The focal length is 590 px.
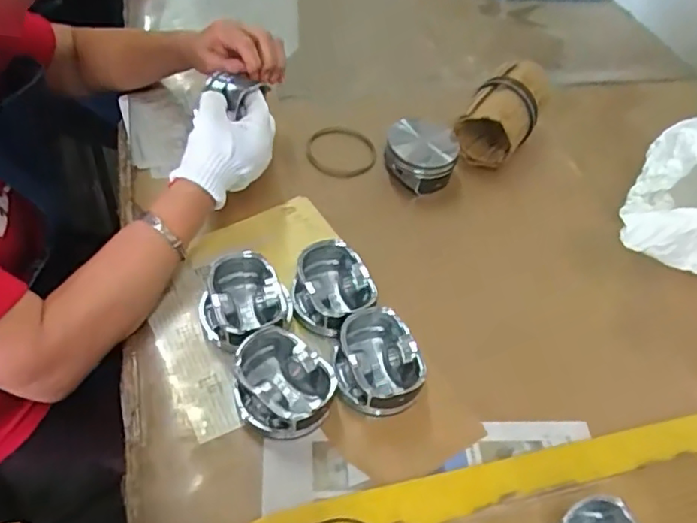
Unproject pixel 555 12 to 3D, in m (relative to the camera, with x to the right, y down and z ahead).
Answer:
(0.386, -0.465, 1.103)

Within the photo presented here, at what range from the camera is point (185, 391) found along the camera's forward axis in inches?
20.15

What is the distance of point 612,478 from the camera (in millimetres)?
504

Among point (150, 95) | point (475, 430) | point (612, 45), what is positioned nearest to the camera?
point (475, 430)

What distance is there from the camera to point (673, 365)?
599mm

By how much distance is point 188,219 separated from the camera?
57.7 centimetres

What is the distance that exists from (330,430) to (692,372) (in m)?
0.373

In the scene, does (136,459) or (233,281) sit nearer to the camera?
(136,459)

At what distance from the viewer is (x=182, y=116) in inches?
28.32

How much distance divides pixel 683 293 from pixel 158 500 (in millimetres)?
550

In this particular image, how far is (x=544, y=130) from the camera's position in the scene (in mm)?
824

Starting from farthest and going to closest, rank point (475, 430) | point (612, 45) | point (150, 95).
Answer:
point (612, 45) > point (150, 95) > point (475, 430)

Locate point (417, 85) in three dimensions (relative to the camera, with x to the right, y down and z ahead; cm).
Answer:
(10.3, -26.2, 87.8)

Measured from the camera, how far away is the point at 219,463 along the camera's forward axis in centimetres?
47.9

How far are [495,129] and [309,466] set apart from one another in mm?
466

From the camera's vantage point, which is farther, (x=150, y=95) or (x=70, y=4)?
(x=70, y=4)

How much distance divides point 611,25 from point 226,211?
834 mm

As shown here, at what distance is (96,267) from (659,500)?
0.516 meters

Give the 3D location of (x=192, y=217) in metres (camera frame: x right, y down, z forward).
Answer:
(-0.152, -0.043, 0.575)

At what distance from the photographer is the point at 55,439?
2.503ft

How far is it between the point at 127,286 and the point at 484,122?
0.463m

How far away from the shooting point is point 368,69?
912 mm

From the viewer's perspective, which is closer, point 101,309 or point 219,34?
point 101,309
